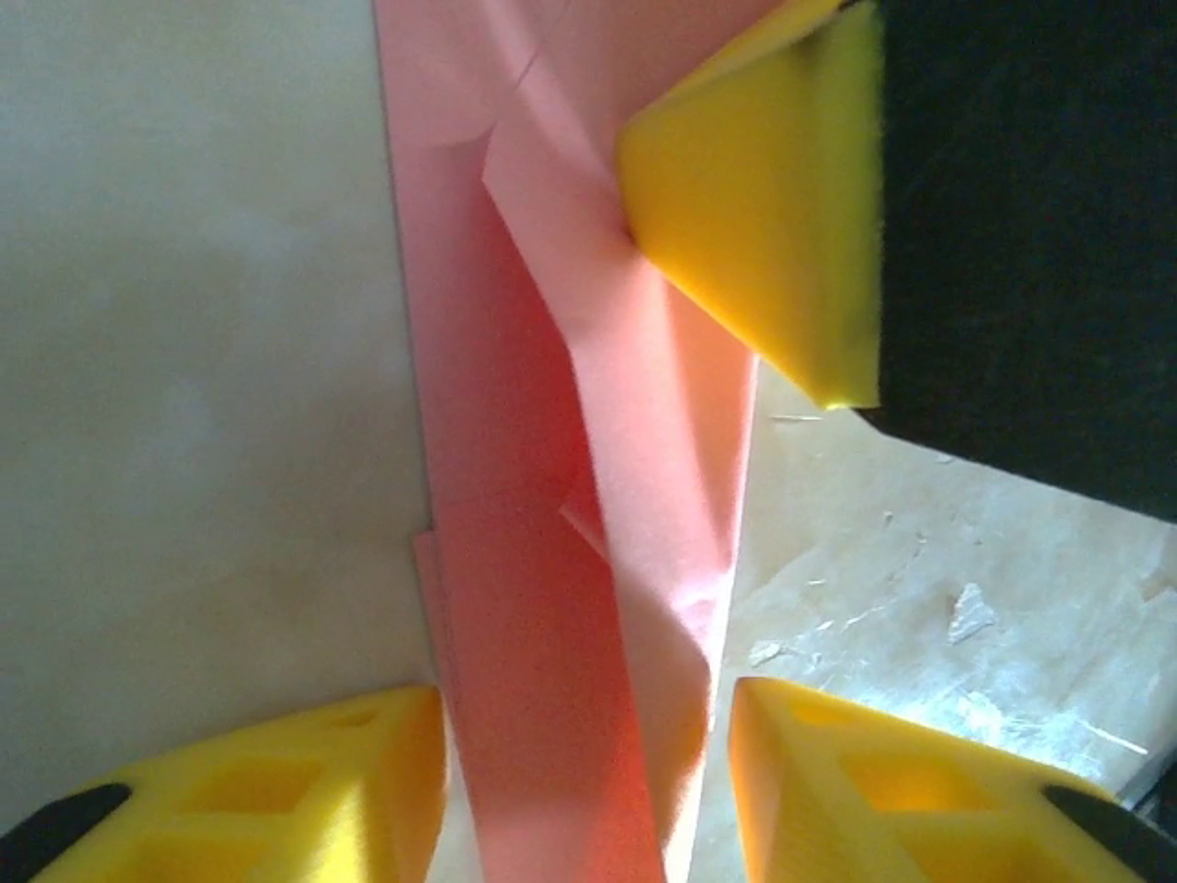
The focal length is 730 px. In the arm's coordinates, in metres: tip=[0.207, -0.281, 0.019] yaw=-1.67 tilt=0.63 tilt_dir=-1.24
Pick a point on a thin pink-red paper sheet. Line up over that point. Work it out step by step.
Thin pink-red paper sheet: at (536, 554)
Going straight down, the gripper lands at: (555, 689)
Gap right in the picture ≈ -0.003 m
Gap up in the picture ≈ 0.020 m
Picture right, in the arm's axes = (cos(yaw), sin(yaw)) = (cos(-1.67), sin(-1.67)) = (-0.099, -0.995)
Picture up, in the arm's axes = (-sin(yaw), cos(yaw)) = (0.995, -0.099)
Move = gap right · picture right + gap up · picture up = -0.003 · (-0.099, -0.995) + 0.020 · (0.995, -0.099) = (0.020, 0.001) m
Target = tip + move = (0.207, -0.281) + (0.020, 0.001) = (0.227, -0.280) m
Length of the move = √(0.020² + 0.001²) = 0.02002 m
Lined up before moving (within 0.02 m)? 0.02002 ≥ 0.02, so no
